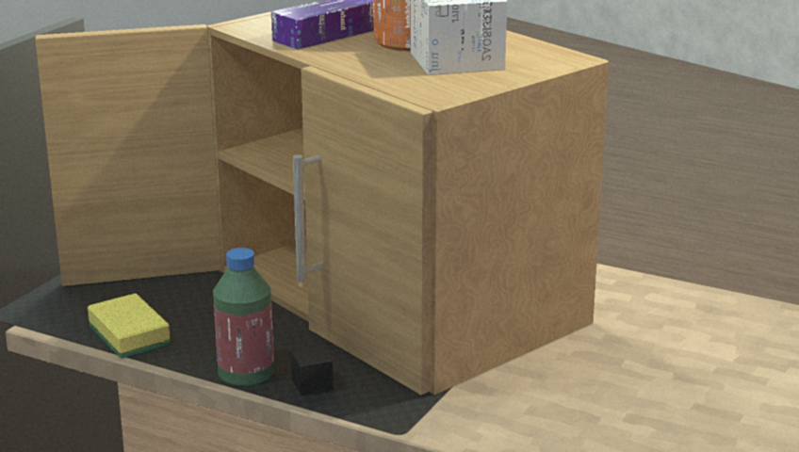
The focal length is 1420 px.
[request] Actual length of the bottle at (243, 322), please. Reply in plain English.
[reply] Lengthwise, the bottle at (243, 322) comes in at around 0.15 m.
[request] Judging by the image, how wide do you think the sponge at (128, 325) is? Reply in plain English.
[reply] Edge to edge, the sponge at (128, 325) spans 0.08 m.
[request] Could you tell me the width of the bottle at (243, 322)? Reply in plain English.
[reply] Side to side, the width of the bottle at (243, 322) is about 0.06 m.
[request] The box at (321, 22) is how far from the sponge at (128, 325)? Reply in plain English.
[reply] distance from the sponge at (128, 325) to the box at (321, 22) is roughly 0.42 m
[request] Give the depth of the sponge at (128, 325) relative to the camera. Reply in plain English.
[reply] The depth of the sponge at (128, 325) is 1.66 m.
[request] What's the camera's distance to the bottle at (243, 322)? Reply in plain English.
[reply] The estimated depth of the bottle at (243, 322) from the camera is 1.56 m.
